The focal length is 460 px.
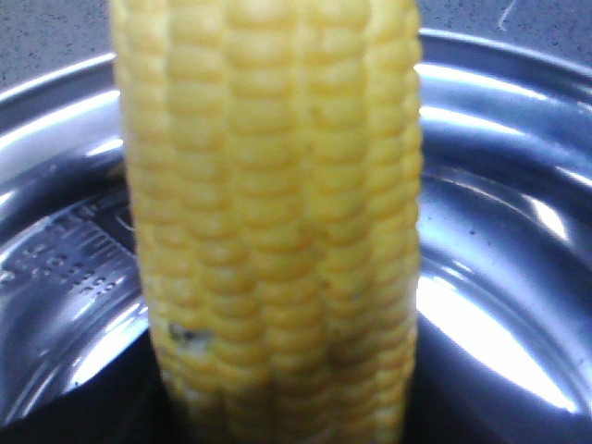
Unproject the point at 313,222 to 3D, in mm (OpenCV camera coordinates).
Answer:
(3, 3, 58)

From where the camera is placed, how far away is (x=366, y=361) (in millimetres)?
67

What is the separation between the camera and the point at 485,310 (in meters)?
0.147

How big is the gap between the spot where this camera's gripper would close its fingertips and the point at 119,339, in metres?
0.056

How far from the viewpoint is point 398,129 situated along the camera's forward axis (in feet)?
0.203

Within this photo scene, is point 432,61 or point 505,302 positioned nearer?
point 432,61

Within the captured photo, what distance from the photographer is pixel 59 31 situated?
0.834ft

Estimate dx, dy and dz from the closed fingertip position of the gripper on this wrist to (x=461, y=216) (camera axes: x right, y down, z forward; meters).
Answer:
(0.055, -0.025, 0.024)

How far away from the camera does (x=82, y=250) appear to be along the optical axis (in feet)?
0.426

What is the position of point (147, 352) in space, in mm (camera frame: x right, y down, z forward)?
(-26, 28, 84)

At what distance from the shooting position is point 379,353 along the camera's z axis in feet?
0.222

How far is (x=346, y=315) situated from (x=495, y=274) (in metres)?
0.100

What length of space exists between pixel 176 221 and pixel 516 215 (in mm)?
102

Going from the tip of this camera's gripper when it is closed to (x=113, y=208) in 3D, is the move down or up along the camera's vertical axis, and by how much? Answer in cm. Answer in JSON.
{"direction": "up", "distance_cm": 2.8}

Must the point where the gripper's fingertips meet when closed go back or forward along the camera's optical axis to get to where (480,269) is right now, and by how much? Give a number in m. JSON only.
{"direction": "forward", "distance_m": 0.029}

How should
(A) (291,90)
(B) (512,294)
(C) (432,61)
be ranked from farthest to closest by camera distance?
(B) (512,294) > (C) (432,61) > (A) (291,90)

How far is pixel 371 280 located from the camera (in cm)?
6.3

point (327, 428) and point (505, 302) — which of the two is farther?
point (505, 302)

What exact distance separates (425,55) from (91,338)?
0.387 feet

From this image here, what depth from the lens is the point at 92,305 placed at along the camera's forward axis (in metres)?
0.134

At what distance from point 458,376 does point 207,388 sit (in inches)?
1.59

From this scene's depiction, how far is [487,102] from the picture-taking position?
106 mm

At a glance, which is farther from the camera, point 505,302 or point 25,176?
point 505,302

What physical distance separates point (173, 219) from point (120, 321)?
0.292 ft

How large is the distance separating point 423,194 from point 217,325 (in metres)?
0.101

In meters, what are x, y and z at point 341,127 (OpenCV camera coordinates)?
(0.007, -0.009, 0.055)

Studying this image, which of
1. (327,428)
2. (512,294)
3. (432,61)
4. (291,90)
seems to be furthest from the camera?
(512,294)
